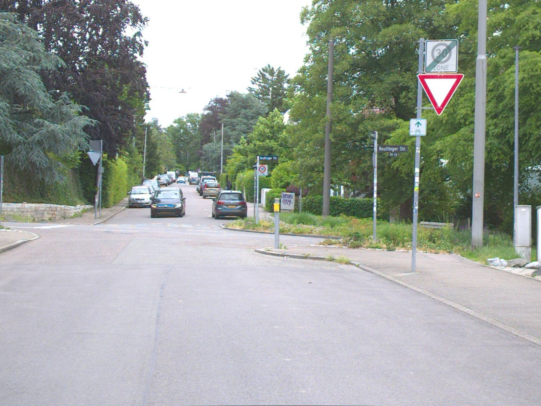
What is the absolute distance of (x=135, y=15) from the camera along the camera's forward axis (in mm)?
71383

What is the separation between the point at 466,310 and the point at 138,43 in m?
58.8

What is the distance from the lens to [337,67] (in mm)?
56980

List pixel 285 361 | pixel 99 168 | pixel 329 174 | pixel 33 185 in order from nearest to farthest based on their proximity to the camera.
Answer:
pixel 285 361 → pixel 33 185 → pixel 329 174 → pixel 99 168

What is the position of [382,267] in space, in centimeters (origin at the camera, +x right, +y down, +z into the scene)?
(218, 124, 2247)

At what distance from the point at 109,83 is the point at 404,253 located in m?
47.2

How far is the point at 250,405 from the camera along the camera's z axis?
812 centimetres

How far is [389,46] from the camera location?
56217 mm

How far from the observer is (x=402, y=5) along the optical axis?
195 ft

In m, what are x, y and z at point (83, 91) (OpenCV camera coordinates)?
(-11.43, -6.79, 70.83)

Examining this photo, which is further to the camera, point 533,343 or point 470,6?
point 470,6

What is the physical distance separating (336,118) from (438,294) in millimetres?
39058

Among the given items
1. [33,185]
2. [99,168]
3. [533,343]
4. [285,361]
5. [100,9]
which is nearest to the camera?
[285,361]

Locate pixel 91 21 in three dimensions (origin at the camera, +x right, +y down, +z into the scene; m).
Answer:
(-10.88, -10.94, 70.49)

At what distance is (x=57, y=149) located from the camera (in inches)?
2312

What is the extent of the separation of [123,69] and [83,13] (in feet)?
16.2

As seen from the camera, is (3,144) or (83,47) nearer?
(3,144)

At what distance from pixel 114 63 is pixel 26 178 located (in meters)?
21.8

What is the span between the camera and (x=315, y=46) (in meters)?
60.3

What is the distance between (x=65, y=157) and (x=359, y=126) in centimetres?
1855

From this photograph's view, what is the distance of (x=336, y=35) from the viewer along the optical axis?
58447mm

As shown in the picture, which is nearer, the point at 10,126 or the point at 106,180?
the point at 10,126

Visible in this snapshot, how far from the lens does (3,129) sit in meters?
53.5
